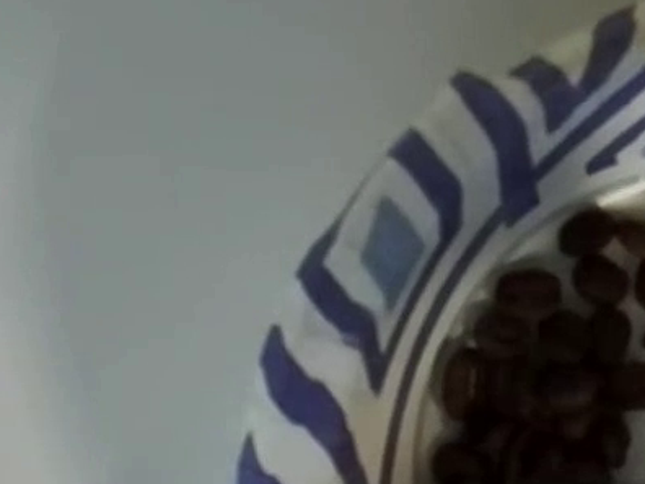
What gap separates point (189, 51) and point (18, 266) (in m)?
0.039

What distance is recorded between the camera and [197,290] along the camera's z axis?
0.185 m

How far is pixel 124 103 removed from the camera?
0.183 m

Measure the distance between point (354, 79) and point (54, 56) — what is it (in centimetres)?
4.2

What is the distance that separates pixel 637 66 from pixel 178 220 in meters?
0.074

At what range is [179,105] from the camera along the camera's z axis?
0.603 feet

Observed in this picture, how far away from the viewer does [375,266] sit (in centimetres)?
15.1

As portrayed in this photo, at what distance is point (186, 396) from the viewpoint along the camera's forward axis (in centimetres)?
18.5

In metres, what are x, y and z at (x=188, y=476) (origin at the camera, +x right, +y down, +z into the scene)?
(-0.019, 0.035, 0.185)

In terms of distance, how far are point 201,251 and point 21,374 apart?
0.099ft

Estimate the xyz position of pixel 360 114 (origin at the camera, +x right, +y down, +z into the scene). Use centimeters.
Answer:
(0.6, -1.9, 18.6)

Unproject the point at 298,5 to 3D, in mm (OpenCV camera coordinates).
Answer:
(-3, -35, 185)

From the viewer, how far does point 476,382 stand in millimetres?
169

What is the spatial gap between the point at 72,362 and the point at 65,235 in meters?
0.018

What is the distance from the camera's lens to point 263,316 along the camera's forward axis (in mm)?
185

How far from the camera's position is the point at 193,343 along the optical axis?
7.27 inches

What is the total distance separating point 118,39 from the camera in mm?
183

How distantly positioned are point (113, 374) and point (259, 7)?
0.058 m
